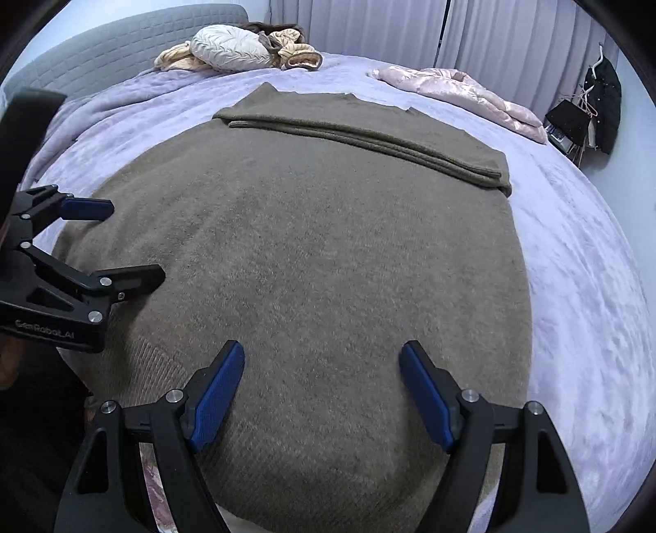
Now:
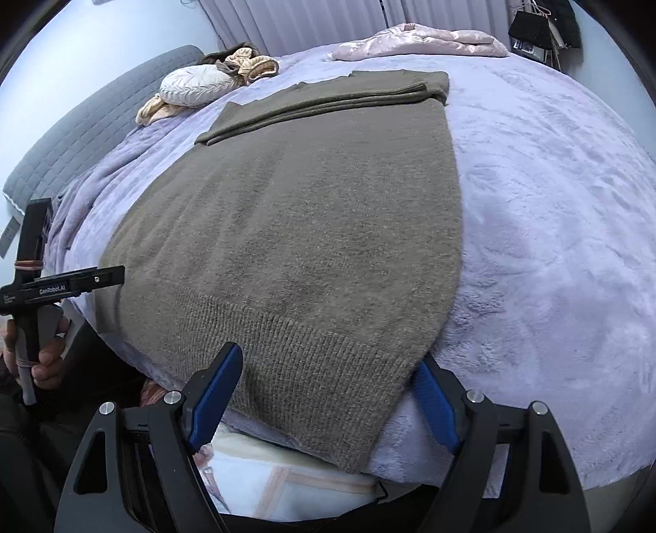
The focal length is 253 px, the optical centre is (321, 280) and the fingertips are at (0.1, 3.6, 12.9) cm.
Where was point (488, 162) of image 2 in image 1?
[552, 318]
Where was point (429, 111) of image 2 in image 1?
[499, 209]
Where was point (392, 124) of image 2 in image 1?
[462, 209]
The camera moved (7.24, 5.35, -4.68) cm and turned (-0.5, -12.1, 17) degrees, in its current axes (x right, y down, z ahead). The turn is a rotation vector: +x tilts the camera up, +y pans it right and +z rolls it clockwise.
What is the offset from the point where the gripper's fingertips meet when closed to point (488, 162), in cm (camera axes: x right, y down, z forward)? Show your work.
In image 1: (552, 318)
Lens distortion: too large to triangulate
Estimated depth ≈ 13.4 cm
Right of the camera ≈ 11.6 cm
Down from the camera ≈ -8.2 cm
From the fingertips = (right, down, depth) - fingertips = (11.6, -8.2, 13.4) - (0.1, 3.6, 12.9) = (11.5, -11.8, 0.5) cm
Between the fingers? no
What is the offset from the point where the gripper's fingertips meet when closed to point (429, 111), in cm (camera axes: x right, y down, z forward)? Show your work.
In image 1: (499, 209)
Lens distortion: too large to triangulate
Estimated depth ≈ 20.3 cm
Right of the camera ≈ 11.3 cm
Down from the camera ≈ -17.7 cm
From the fingertips = (right, down, depth) - fingertips = (11.3, -17.7, 20.3) - (0.1, 3.6, 12.9) = (11.2, -21.3, 7.4) cm
Between the fingers? no
